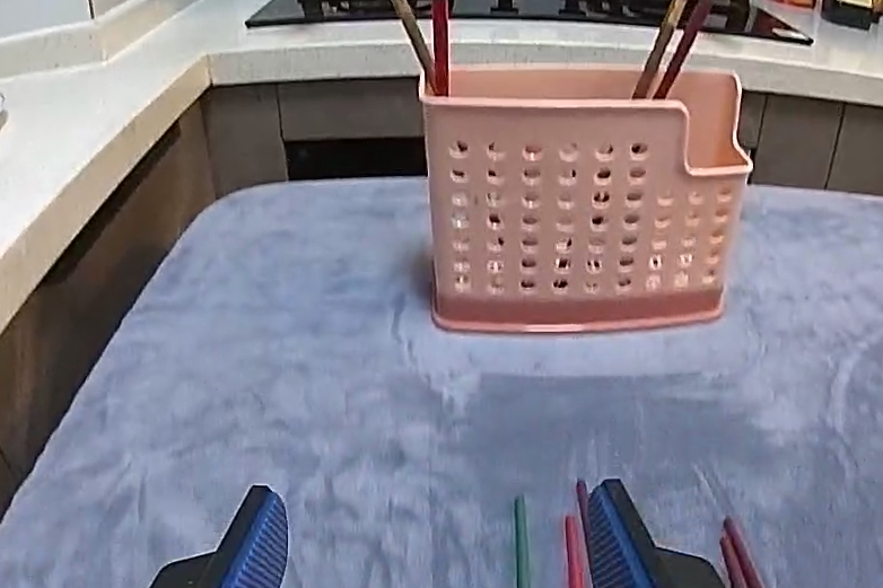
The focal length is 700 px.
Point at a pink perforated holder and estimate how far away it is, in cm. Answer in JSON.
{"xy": [584, 204], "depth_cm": 36.3}
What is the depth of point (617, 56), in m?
0.726
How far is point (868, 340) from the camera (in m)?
0.388
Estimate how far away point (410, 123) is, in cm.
79.2
